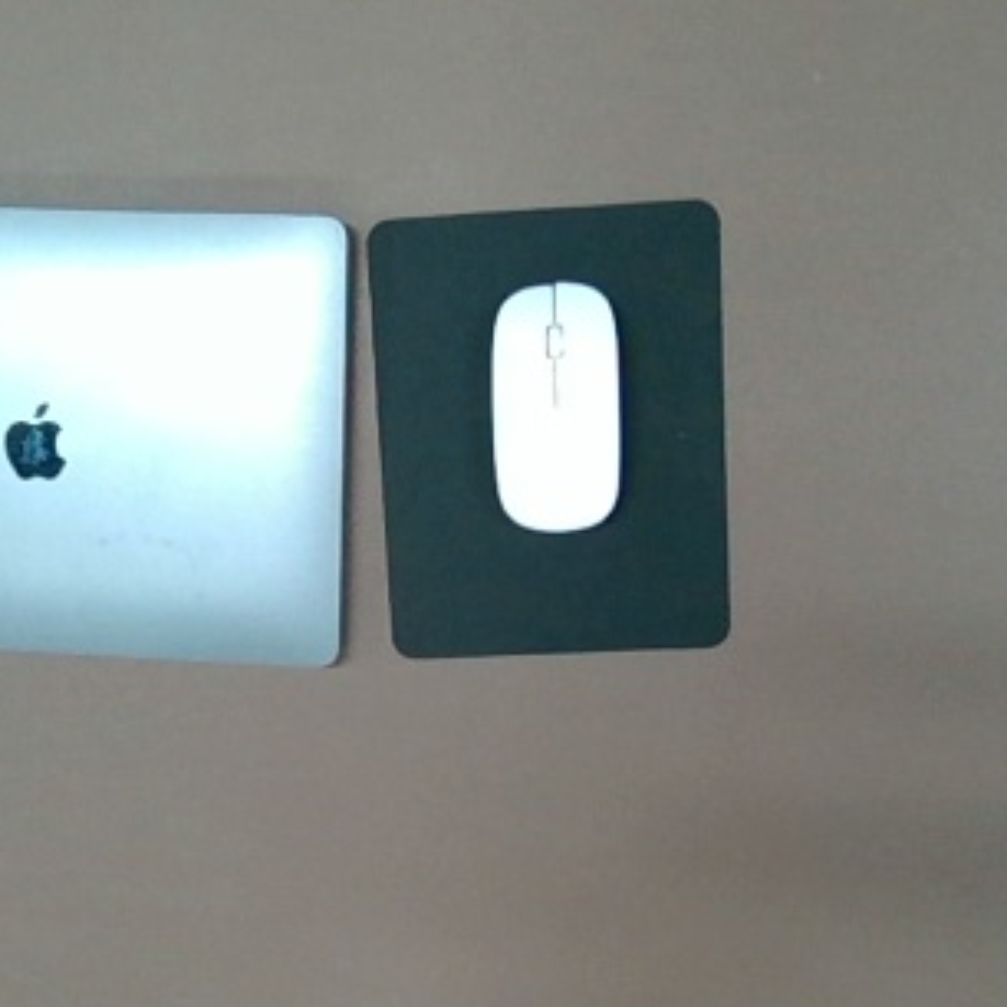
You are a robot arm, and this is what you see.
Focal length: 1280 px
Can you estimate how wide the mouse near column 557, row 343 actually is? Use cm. 6.0cm
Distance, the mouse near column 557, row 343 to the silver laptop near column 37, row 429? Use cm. 25.5cm
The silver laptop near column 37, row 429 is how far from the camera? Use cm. 61.6cm
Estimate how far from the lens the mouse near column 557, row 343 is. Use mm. 587mm
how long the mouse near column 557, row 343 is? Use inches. 4.5in
